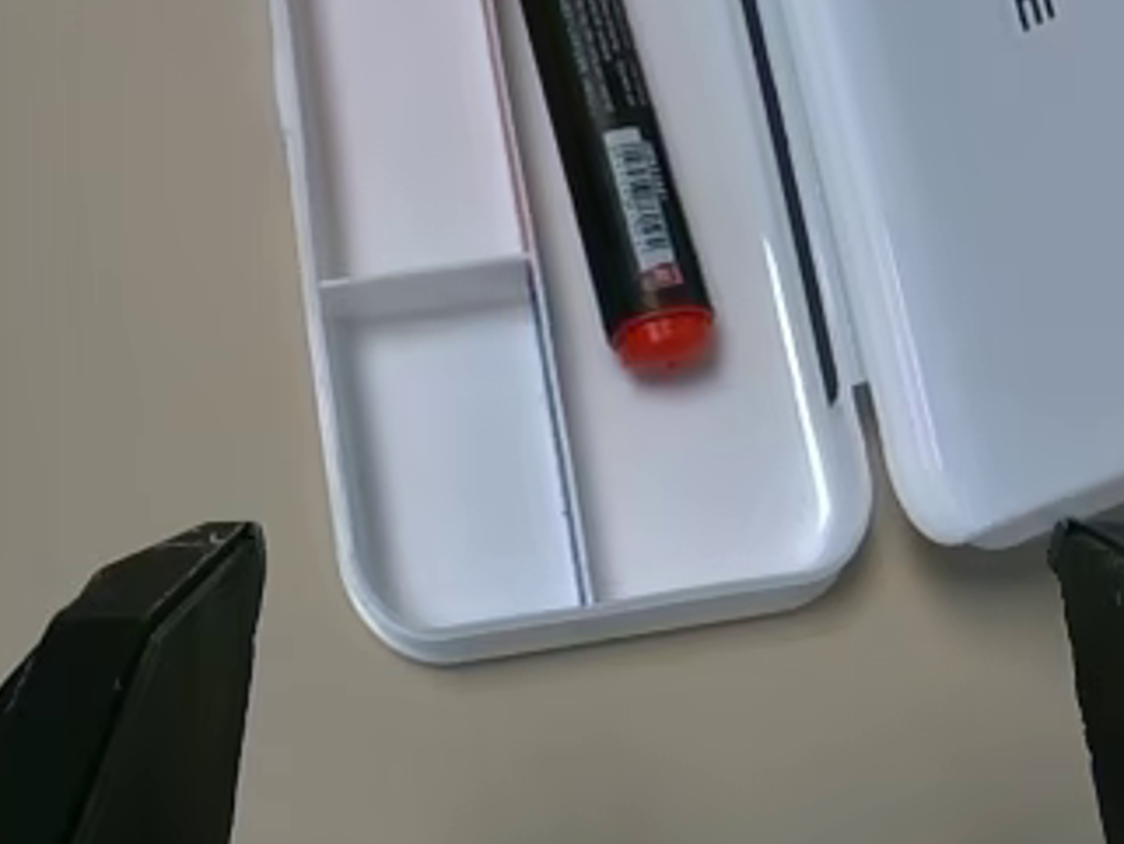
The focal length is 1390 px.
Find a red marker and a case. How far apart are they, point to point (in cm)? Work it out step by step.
Red marker: at (660, 320), depth ~ 22.2 cm
Case: at (1034, 159), depth ~ 19.1 cm
Difference in the image plane ~ 5.3 cm
Depth difference = 22.2 - 19.1 = 3.1 cm
Total distance = sqrt(difference in the image plane**2 + depth difference**2) = sqrt(5.3**2 + 3.1**2) = 6.1 cm
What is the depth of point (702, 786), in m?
0.223
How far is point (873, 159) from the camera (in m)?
0.226
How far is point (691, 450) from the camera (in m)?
0.230
